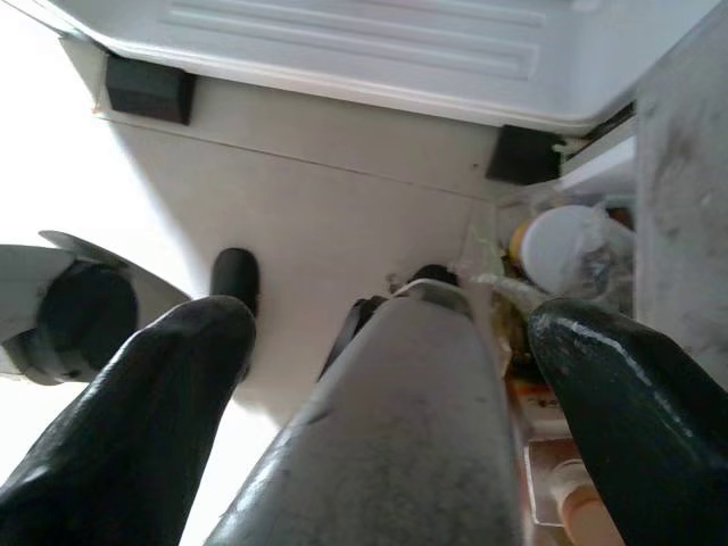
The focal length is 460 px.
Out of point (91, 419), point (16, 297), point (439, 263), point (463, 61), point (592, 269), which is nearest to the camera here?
point (91, 419)

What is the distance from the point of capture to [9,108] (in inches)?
27.83

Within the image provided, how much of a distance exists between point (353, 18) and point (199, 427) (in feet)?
1.68

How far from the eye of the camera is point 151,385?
65 mm

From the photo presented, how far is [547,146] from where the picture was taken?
1.748 feet

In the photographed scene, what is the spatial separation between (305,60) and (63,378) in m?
0.40

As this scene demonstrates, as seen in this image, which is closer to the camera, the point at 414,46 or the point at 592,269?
the point at 592,269

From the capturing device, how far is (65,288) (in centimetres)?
27.8

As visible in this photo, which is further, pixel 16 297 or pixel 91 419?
pixel 16 297

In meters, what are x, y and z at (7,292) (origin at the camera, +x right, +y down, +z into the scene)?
(-0.199, 0.013, 0.253)

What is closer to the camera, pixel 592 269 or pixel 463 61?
pixel 592 269

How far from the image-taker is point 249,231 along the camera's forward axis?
2.114ft

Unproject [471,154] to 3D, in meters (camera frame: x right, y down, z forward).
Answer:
(0.136, -0.146, 0.586)

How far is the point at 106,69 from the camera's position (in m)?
0.62

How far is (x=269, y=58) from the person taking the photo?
521 millimetres

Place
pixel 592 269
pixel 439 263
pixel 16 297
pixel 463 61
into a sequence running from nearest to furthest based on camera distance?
pixel 16 297, pixel 592 269, pixel 463 61, pixel 439 263

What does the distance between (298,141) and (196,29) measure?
17.6cm

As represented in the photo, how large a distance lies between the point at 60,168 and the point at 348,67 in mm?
488

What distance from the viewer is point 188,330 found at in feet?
0.26

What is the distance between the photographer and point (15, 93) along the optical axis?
0.70m

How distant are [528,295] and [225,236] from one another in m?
0.43

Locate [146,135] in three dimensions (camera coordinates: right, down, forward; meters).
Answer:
(-0.318, -0.192, 0.662)

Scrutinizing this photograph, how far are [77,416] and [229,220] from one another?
0.61 meters
